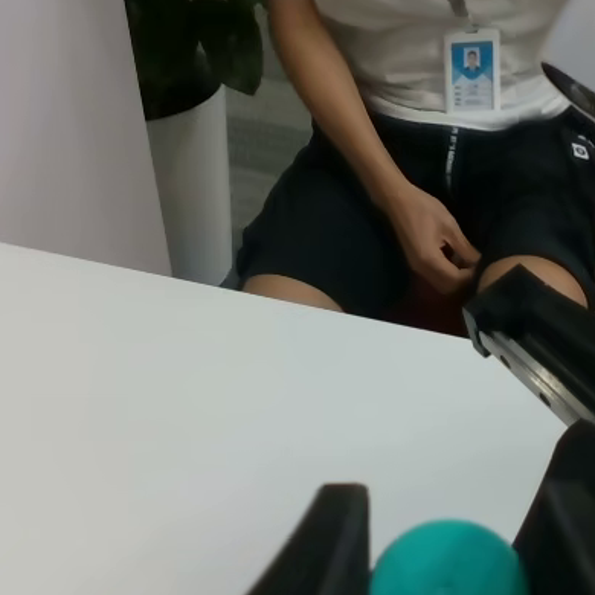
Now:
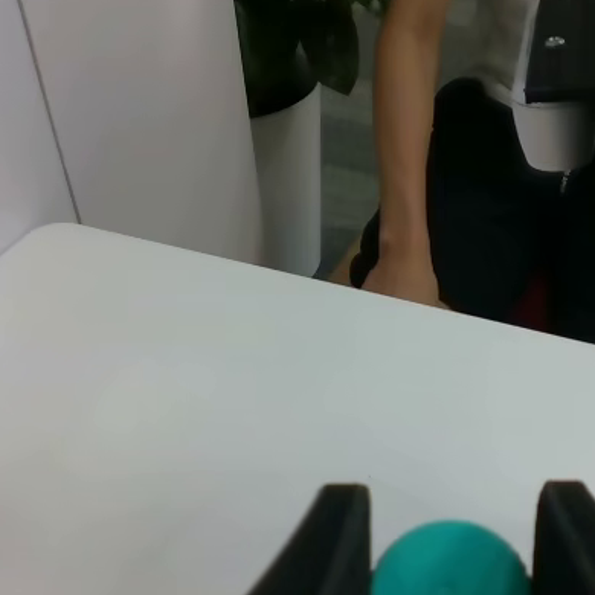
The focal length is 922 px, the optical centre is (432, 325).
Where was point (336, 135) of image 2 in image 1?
[246, 136]
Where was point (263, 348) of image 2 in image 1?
[147, 357]
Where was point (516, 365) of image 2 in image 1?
[408, 367]
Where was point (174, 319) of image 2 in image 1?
[53, 330]
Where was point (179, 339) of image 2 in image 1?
[57, 350]
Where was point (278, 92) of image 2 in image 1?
[179, 92]
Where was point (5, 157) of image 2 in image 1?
out of view
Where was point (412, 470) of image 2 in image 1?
[300, 477]
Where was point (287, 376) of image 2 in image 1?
[172, 385]
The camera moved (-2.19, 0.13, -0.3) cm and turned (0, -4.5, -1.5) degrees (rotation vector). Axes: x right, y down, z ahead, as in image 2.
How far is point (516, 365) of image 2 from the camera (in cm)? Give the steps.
In image 1: (408, 367)
Lens distortion: small
Without the rotation = (408, 367) rotated by (0, 4.5, 1.5) degrees = (479, 367)
Disparity in x = 479 − 516 = -37 px
Pixels from centre = 479 − 432 = 47 px
Depth = (focal length × move right − pixels from centre × move ahead) / disparity = (922 × (-2.19) − 47 × (-0.3)) / (-37) = (-2019.18 − (-14.1)) / (-37) = -2005.08 / (-37) = 54.2 cm
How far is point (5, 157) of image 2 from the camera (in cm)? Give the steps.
In image 1: out of view, so can't triangulate
Estimated depth ≈ 62.0 cm
